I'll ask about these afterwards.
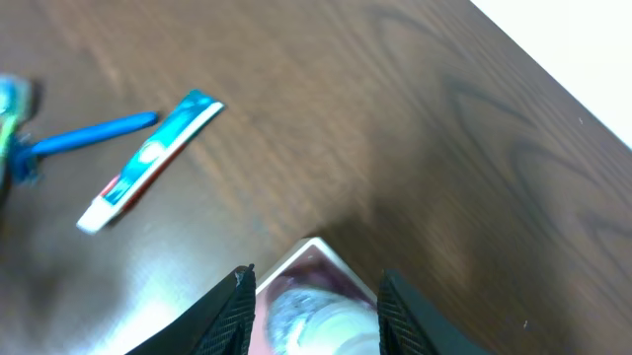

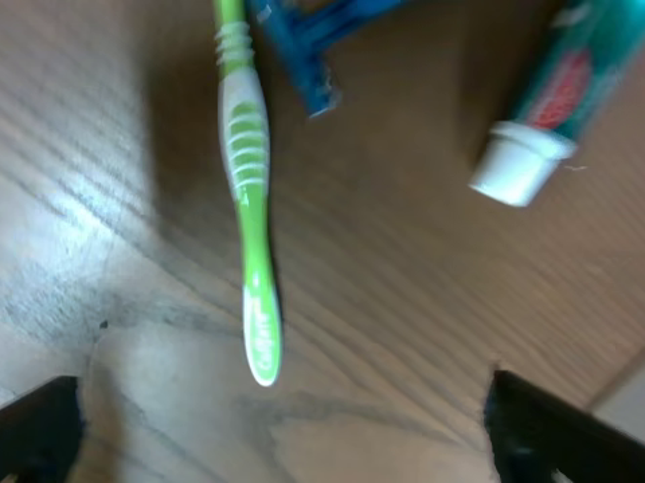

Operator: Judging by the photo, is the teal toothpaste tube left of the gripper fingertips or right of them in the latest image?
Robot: Right.
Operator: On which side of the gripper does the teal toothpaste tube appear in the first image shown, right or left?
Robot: Left.
